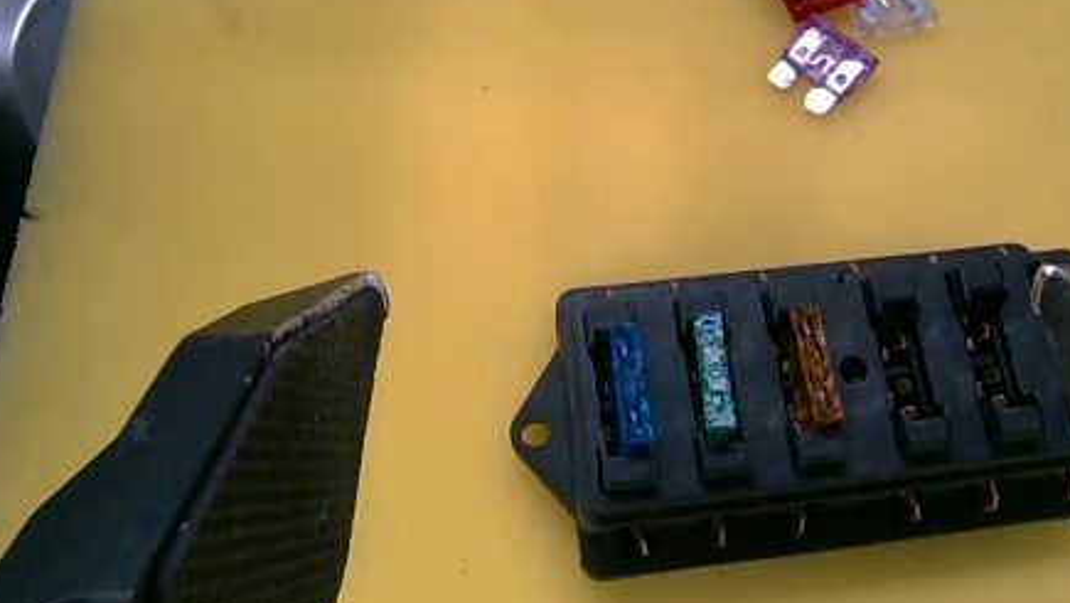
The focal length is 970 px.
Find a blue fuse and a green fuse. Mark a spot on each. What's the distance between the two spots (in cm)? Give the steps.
Blue fuse: pixel (623, 380), depth ≈ 15.4 cm
Green fuse: pixel (719, 365), depth ≈ 15.1 cm
Gap across the image ≈ 1.5 cm
Depth gap = 15.4 − 15.1 = 0.3 cm
Total distance = √(gap across the image² + depth gap²) = √(1.5² + 0.3²) = 1.5 cm
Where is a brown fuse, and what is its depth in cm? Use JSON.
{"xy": [805, 355], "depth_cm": 15.5}
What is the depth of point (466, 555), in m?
0.168
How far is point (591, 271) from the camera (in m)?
0.191
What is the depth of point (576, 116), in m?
0.204
